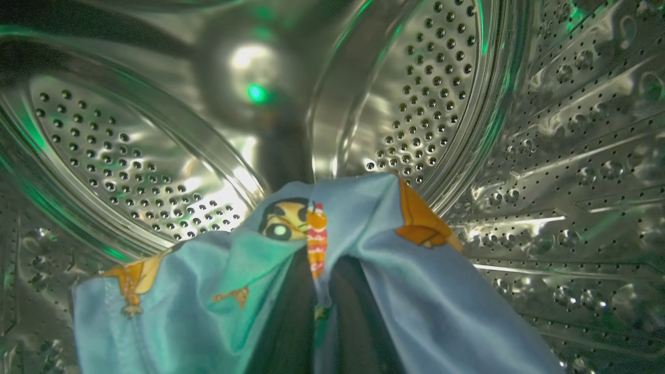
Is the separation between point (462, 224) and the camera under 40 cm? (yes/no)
yes

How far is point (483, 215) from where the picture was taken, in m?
0.271 m

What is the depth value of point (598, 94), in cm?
18.2 cm

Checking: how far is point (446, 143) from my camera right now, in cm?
30.0 cm

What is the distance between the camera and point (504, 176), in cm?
25.9 cm

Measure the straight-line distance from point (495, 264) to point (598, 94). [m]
0.164 m

